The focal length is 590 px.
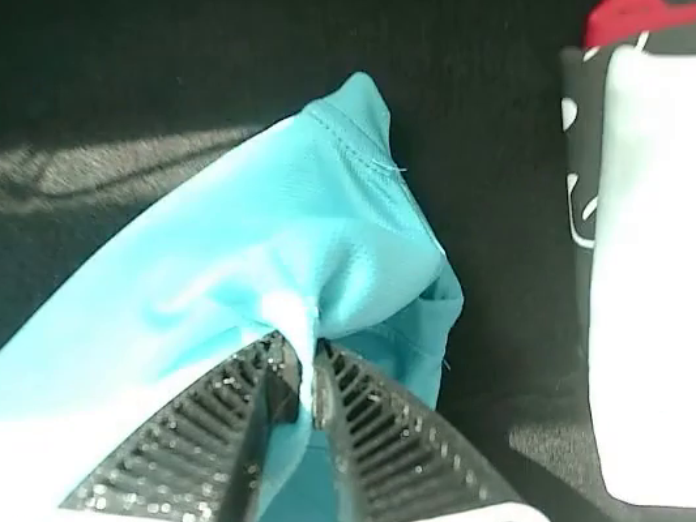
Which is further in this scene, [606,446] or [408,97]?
[408,97]

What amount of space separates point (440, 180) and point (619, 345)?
0.09m

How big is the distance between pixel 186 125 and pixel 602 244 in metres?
0.17

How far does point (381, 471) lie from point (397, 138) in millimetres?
170

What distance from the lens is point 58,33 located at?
258 mm

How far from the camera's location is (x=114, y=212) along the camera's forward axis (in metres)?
0.26

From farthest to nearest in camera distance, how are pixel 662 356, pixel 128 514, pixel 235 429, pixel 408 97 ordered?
pixel 408 97, pixel 662 356, pixel 235 429, pixel 128 514

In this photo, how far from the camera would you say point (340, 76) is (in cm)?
24.4

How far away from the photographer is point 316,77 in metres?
0.24

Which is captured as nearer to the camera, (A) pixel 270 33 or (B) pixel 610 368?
(B) pixel 610 368

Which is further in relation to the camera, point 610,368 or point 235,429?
point 610,368

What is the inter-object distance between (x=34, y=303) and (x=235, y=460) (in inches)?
8.40

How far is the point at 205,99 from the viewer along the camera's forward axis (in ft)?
0.82

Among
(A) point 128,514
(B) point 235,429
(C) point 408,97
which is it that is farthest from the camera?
(C) point 408,97

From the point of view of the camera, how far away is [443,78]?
23.8cm

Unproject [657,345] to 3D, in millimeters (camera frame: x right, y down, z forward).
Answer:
(90, 24, 178)

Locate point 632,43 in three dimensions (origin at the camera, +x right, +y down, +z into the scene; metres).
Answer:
(0.092, -0.070, 0.197)

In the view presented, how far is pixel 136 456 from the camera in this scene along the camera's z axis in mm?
93

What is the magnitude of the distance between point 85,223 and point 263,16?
120 millimetres

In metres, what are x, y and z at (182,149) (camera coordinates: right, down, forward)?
(-0.072, -0.048, 0.254)

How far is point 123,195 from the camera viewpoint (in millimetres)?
259

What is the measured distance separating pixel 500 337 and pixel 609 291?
61mm

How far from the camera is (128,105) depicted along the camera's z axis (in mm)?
256
